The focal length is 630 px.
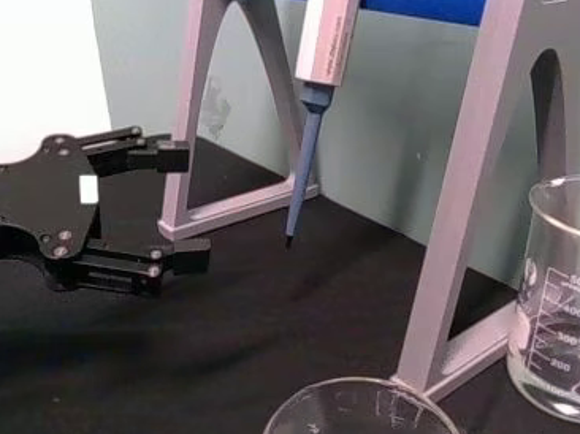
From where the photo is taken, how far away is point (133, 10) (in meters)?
0.884

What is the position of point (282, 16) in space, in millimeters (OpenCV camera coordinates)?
(-6, -189, 604)

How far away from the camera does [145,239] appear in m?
0.550

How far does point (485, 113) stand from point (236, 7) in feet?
1.459

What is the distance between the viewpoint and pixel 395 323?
0.429 metres

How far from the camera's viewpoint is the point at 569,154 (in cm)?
36.0

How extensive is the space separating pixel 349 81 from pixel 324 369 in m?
0.286

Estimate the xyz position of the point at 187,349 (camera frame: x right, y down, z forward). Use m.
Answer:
(-0.066, 0.086, 0.407)

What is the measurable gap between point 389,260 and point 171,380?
0.700 feet

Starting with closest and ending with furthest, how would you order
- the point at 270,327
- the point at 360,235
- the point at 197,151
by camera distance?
the point at 270,327
the point at 360,235
the point at 197,151

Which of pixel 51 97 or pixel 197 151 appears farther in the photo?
pixel 51 97

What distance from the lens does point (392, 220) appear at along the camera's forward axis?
0.565 m

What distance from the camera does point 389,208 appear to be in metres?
0.565

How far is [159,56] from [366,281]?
51.7cm

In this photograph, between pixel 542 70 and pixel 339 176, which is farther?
pixel 339 176

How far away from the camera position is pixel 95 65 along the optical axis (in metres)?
1.045

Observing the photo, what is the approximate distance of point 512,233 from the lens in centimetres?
45.8

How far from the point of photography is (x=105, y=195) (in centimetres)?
64.0

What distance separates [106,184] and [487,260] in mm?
397

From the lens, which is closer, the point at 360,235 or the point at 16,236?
the point at 16,236

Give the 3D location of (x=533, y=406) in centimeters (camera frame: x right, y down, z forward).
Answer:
(14.1, 11.0, 34.6)

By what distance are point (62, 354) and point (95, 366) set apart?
0.093 ft

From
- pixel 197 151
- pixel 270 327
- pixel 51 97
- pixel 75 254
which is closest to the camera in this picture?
pixel 75 254
